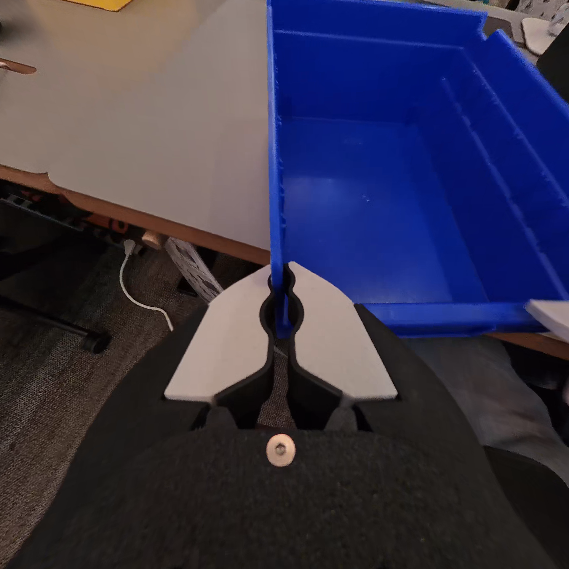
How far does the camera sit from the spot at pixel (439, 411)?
Somewhere near 0.060m.
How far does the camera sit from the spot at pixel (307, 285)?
Somewhere near 0.107m.
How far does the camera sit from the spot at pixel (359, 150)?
Somewhere near 0.284m.
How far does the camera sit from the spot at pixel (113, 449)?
Somewhere near 0.053m.
